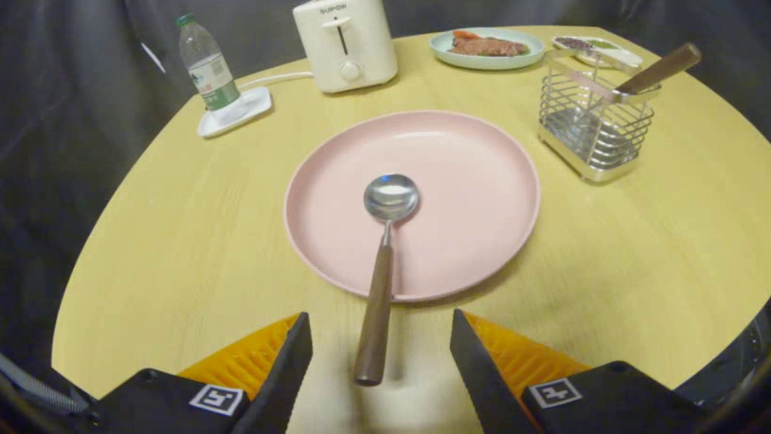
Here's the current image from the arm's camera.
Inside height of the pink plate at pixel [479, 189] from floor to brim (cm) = 2.4
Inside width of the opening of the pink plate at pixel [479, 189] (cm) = 20.3
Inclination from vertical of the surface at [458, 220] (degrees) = 88
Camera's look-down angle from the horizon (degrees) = 51
